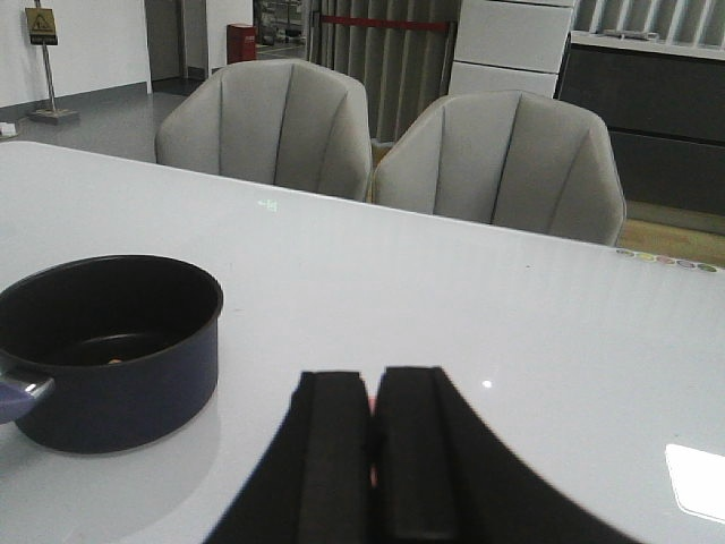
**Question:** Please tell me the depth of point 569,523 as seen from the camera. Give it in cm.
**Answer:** Approximately 7.6 centimetres

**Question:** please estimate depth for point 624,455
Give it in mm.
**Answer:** Approximately 464 millimetres

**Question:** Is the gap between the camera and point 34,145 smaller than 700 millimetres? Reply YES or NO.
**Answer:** NO

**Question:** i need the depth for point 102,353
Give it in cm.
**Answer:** Approximately 51.8 centimetres

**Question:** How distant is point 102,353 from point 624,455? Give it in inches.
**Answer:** Approximately 18.4 inches

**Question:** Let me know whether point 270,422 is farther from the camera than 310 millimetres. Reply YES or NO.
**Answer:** YES

